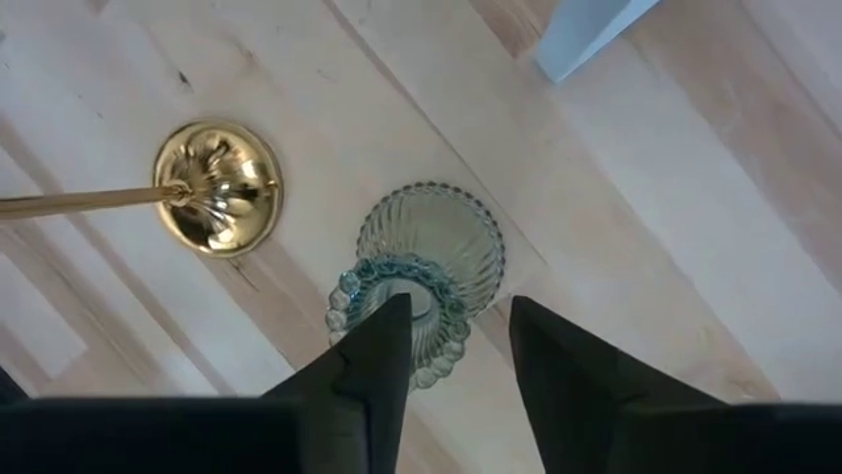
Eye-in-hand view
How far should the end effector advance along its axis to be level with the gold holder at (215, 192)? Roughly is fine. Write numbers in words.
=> ten centimetres
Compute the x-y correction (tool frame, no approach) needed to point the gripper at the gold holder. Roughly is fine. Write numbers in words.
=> eleven centimetres to the left, one centimetre up
